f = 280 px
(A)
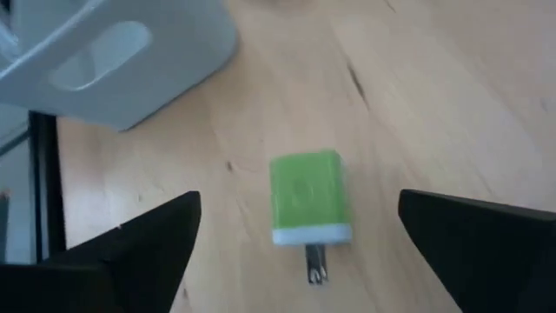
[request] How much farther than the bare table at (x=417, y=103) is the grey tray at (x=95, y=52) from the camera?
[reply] 102 mm
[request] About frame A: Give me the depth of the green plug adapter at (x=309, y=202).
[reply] 114 mm
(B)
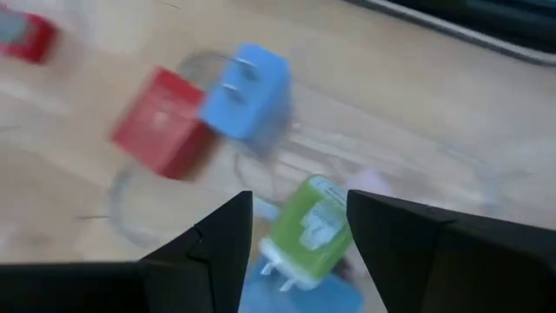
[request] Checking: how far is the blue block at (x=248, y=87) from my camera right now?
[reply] 137 mm
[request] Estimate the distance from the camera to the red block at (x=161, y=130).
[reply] 159 mm
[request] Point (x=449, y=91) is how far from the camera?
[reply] 187 mm
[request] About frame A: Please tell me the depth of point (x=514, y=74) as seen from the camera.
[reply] 129 mm
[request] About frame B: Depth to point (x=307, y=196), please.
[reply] 137 mm
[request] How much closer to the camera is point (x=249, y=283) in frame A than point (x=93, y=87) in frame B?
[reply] 63 mm
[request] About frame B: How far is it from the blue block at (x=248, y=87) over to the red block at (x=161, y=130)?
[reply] 59 mm
